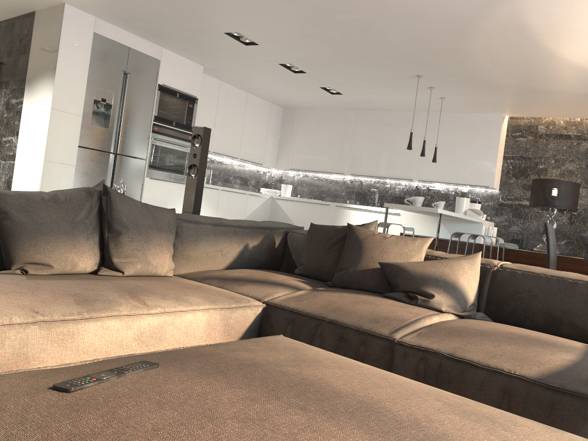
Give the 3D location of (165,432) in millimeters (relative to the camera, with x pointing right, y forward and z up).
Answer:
(-193, 811, -321)

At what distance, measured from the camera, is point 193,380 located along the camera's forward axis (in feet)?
3.39

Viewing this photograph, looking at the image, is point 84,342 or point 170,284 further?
point 170,284

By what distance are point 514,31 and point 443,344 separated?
3316 mm

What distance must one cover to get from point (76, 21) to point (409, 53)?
10.9 feet

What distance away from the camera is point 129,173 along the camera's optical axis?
20.0 feet

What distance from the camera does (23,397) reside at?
944mm

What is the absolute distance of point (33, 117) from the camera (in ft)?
18.0

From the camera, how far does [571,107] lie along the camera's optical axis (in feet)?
19.6

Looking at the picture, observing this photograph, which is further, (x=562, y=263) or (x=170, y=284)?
(x=562, y=263)

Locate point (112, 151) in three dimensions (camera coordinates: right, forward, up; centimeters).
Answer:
(-196, 589, 76)

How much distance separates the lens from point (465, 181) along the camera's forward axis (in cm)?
703

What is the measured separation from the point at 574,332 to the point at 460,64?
3699 millimetres

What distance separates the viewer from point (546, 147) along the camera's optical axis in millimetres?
6782

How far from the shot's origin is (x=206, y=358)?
4.01 feet

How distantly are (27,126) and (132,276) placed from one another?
158 inches

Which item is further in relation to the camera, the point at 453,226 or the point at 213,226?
the point at 453,226

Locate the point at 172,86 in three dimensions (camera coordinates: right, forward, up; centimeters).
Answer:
(-146, 645, 163)

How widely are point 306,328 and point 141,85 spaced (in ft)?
15.8

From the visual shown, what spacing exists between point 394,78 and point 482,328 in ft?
15.1

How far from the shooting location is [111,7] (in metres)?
5.15

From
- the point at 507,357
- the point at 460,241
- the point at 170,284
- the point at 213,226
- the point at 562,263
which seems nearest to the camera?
the point at 507,357

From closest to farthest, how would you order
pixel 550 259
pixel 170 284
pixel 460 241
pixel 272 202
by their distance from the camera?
pixel 170 284, pixel 550 259, pixel 460 241, pixel 272 202
